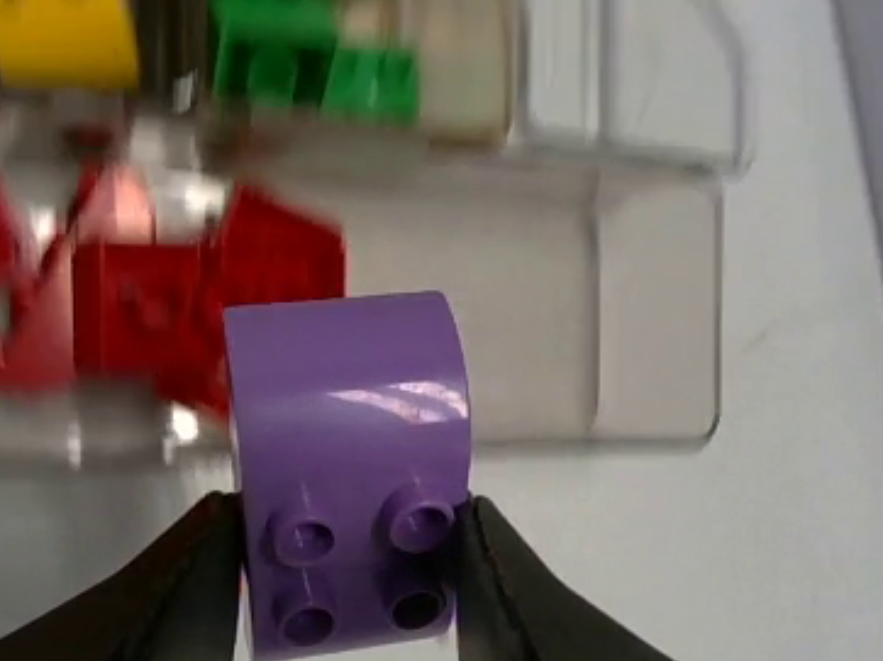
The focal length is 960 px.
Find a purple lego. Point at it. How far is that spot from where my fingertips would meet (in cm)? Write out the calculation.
Where the fingertips would meet: pixel (350, 521), depth ≈ 14.9 cm
Purple lego: pixel (350, 386), depth ≈ 12.9 cm
Forward = object depth - fingertip depth = 12.9 - 14.9 = -2.0 cm
Right of the fingertips ≈ 0.1 cm
Down from the fingertips ≈ -2.0 cm
Straight-line distance = √(forward² + right² + down²) = √((-2.0)² + 0.1² + (-2.0)²) = 2.8 cm
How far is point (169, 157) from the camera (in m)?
0.238
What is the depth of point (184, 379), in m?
0.230
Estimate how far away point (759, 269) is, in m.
0.353
